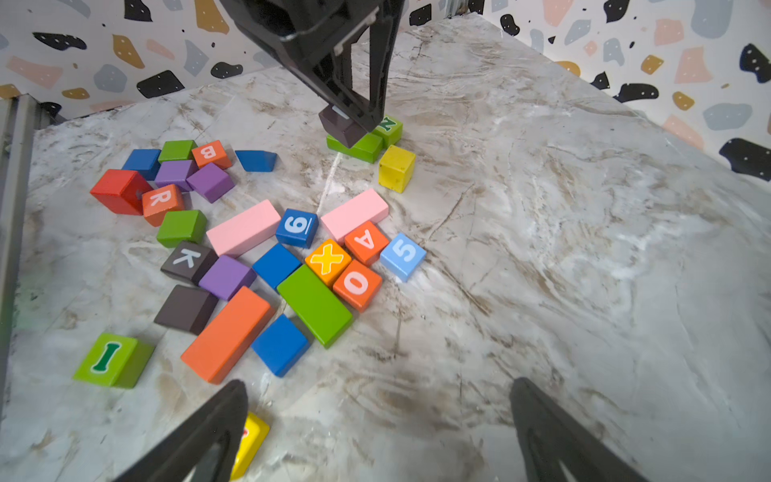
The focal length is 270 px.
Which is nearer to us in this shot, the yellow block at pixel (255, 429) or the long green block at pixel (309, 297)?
The yellow block

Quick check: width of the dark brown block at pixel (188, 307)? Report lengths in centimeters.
3.4 centimeters

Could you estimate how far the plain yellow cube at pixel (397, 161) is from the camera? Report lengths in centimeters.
27.0 centimeters

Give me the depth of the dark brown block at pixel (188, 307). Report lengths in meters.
0.204 meters

